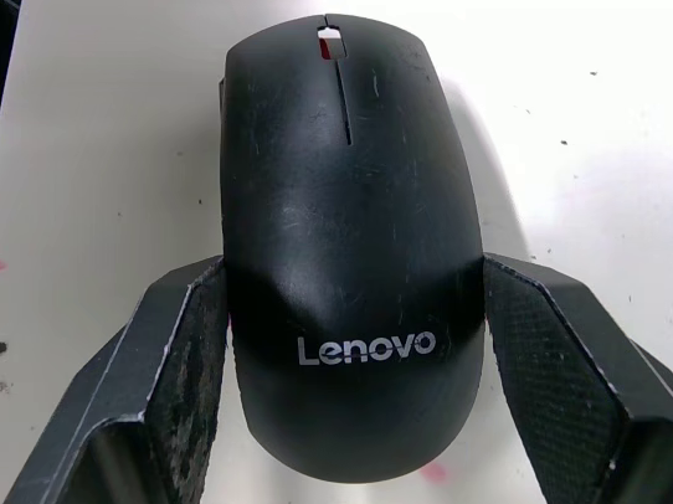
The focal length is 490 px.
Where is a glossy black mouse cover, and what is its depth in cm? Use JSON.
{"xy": [354, 256], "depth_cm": 8.7}
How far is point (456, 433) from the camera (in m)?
0.095
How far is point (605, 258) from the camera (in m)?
0.129
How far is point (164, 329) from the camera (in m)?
0.064
